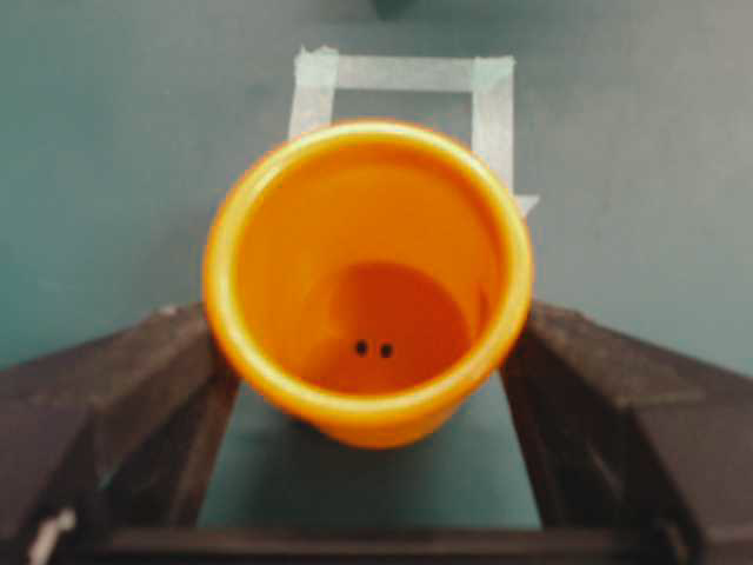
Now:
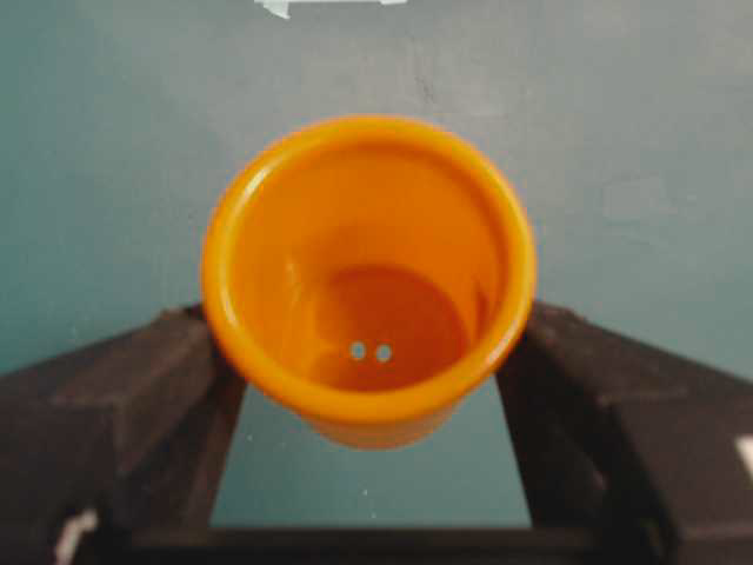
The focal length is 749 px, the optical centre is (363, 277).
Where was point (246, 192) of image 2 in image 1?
moved
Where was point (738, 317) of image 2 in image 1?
out of view
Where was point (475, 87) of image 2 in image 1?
hidden
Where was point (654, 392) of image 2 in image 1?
on the gripper
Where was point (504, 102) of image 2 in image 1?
hidden
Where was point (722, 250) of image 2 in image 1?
out of view
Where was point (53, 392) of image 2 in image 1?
on the gripper
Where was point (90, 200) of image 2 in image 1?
out of view
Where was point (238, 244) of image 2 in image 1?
moved
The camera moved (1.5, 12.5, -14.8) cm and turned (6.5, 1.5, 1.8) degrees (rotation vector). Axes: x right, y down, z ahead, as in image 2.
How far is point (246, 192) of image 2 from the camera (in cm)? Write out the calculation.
Match in image 1: it moved, so can't triangulate
Depth by eye ~ 12.5 cm
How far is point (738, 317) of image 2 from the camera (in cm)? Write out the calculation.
Match in image 1: out of view, so can't triangulate
Depth by eye ~ 24.1 cm
